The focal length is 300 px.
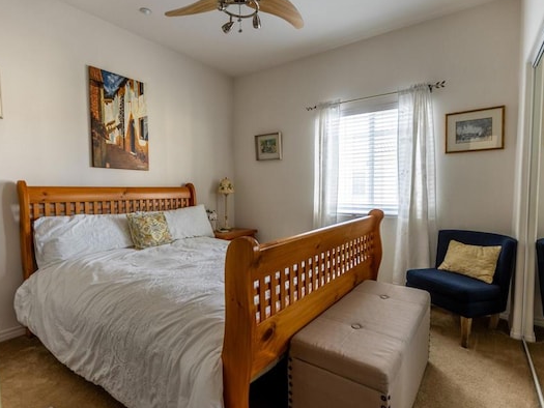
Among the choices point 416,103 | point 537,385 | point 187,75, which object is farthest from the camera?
point 187,75

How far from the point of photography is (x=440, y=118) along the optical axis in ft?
9.41

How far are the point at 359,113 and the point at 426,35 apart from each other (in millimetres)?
924

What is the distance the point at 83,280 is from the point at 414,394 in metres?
2.10

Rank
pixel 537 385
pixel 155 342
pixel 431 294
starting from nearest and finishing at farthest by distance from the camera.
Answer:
pixel 155 342
pixel 537 385
pixel 431 294

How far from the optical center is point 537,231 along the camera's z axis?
2039 millimetres

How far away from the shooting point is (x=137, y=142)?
10.6 feet

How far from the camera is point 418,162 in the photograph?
2917mm

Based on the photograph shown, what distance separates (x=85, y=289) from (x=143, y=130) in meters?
1.94

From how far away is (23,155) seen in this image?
8.15 ft

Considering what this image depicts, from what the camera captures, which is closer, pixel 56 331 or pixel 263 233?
pixel 56 331

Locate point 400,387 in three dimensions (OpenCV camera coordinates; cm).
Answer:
(57, 82, 133)

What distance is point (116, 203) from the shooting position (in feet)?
9.93

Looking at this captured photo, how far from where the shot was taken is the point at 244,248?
3.78 ft

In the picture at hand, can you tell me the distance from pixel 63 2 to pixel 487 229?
4.22 metres

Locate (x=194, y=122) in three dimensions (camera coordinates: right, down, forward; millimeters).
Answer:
(-982, -1029, 3867)

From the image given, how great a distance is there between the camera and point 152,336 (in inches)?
54.7

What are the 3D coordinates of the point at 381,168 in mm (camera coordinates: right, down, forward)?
(1177, -381, 3227)

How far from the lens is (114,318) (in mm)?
1585

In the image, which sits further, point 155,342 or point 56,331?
point 56,331

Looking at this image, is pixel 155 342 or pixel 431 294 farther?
pixel 431 294

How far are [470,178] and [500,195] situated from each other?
0.89 ft

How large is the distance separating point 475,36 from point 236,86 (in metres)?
2.87
